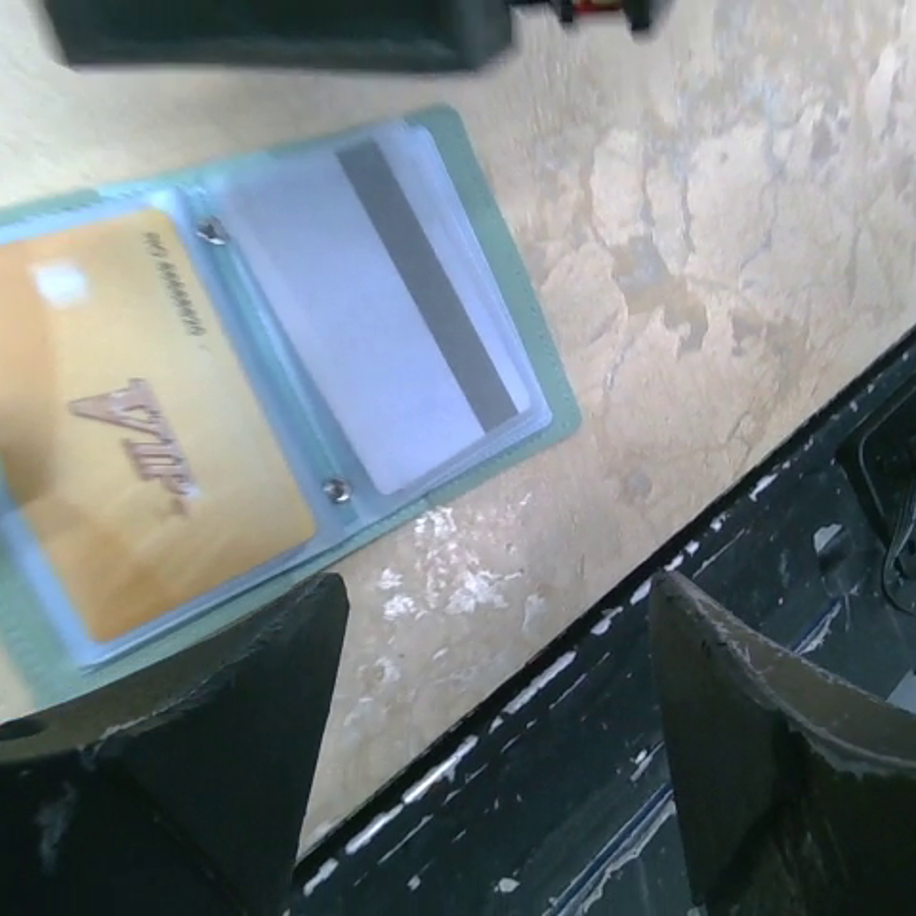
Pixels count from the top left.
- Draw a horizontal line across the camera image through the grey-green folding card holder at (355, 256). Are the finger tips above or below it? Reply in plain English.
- The finger tips appear below the grey-green folding card holder at (355, 256) in the camera image.
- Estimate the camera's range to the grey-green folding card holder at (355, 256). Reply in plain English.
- Somewhere near 20.3 cm.
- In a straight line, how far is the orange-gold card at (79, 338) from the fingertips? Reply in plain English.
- It measures 11.2 cm.
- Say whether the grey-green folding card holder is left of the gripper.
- yep
